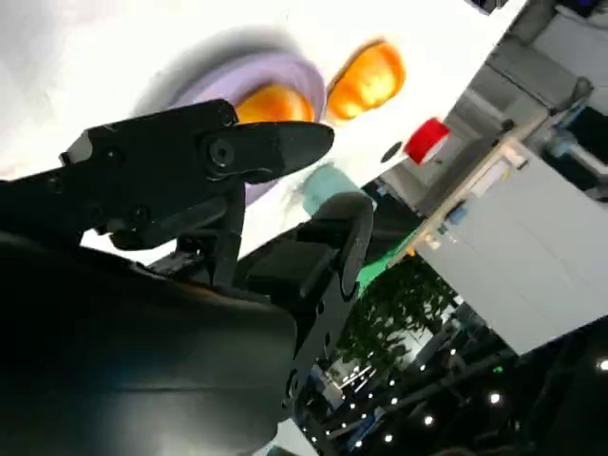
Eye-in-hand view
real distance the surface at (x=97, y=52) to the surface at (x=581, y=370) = 4.60 meters.
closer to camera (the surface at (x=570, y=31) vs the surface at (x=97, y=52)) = The surface at (x=97, y=52).
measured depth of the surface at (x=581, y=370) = 3.56 meters.
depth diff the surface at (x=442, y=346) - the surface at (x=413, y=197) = 2.40 meters.
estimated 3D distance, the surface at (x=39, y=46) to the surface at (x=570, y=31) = 3.14 meters.
